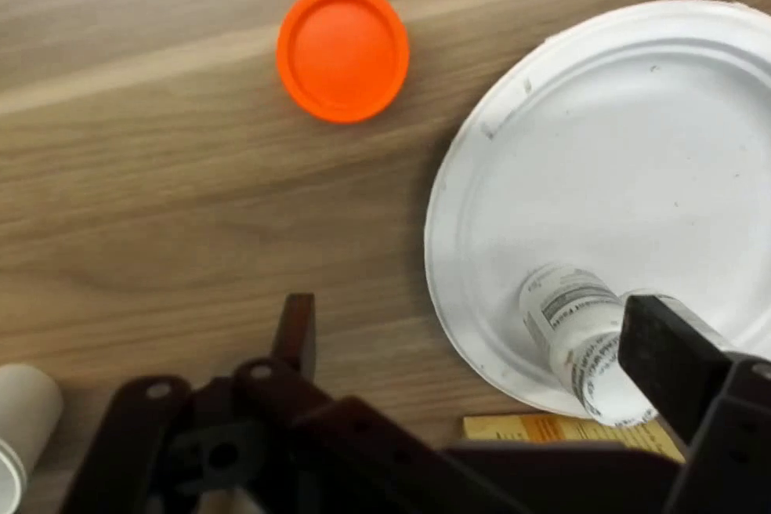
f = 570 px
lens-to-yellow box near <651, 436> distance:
0.319 m
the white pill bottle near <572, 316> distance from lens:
0.261 m
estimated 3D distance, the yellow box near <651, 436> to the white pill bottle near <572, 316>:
0.115 m
